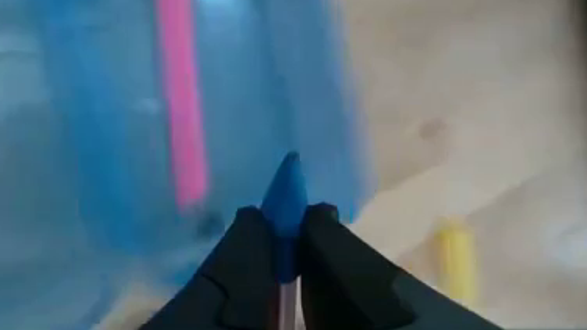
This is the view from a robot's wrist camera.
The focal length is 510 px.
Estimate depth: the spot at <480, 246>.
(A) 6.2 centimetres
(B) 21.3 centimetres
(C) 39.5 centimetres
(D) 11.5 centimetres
(C) 39.5 centimetres

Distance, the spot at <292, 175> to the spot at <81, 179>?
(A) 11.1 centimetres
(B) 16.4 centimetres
(B) 16.4 centimetres

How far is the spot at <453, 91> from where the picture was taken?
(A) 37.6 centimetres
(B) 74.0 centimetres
(A) 37.6 centimetres

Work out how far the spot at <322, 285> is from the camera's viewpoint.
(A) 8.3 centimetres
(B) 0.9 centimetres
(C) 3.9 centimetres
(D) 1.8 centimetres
(A) 8.3 centimetres

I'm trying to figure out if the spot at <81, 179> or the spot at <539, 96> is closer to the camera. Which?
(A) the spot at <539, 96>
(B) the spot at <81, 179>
(B) the spot at <81, 179>

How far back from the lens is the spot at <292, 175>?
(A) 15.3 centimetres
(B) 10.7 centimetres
(B) 10.7 centimetres

